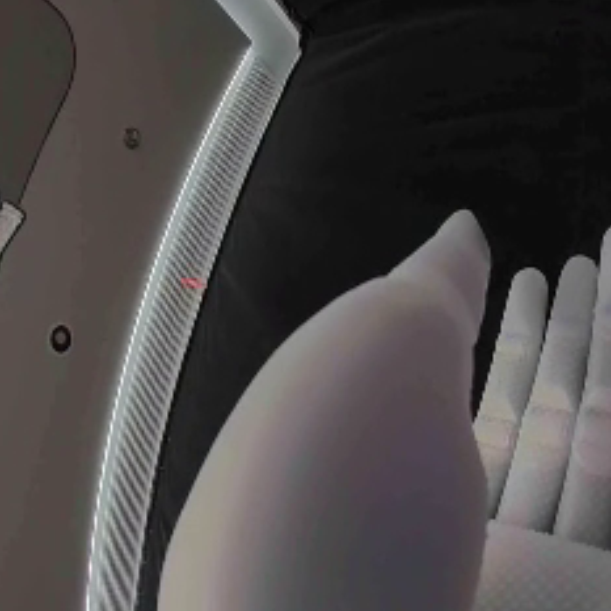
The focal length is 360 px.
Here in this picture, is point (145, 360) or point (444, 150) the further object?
point (145, 360)

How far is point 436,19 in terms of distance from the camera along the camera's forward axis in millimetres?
1042

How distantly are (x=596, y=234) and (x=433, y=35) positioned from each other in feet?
2.707

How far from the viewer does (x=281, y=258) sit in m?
1.190

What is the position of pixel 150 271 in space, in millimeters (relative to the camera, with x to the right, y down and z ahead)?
(-612, -111, 1376)

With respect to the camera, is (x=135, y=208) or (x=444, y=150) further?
(x=135, y=208)

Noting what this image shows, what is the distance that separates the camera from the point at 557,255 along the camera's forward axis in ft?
1.828

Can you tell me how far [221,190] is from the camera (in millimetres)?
1516

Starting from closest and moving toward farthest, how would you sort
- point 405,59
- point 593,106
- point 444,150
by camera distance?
point 593,106 → point 444,150 → point 405,59

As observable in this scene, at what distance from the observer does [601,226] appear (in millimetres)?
503

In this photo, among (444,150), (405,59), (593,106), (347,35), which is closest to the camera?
(593,106)

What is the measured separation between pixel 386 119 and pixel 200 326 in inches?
37.04

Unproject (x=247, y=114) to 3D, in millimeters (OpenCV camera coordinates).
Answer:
(-284, -678, 1547)

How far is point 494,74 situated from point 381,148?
37.0cm

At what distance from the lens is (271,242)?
126.1cm

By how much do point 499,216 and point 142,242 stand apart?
123.9 centimetres

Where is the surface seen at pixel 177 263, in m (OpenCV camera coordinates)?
(-0.520, -0.137, 1.426)

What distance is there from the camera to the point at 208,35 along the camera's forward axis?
1.372 metres

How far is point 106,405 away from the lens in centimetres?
128.4

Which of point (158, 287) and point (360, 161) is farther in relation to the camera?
point (158, 287)

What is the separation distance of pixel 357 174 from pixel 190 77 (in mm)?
836

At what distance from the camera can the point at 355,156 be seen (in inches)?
42.93

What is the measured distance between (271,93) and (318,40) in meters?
0.307
